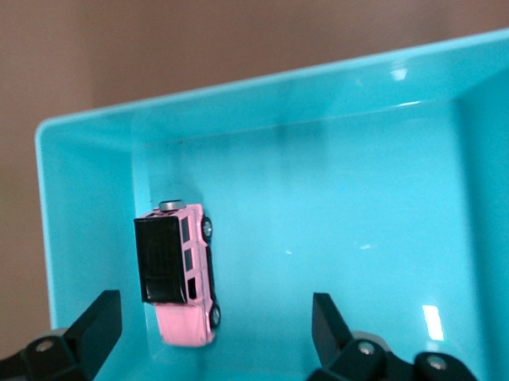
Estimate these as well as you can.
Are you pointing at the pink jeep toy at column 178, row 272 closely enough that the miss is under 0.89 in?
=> no
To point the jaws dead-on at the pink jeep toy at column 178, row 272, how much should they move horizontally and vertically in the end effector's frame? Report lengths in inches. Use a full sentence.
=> It's 1.5 in to the left and 0.9 in down in the gripper's frame.
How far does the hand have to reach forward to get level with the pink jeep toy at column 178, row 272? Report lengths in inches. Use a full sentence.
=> Depth-wise, along the approach, the pink jeep toy at column 178, row 272 lies in front of the fingers by 3.6 in.
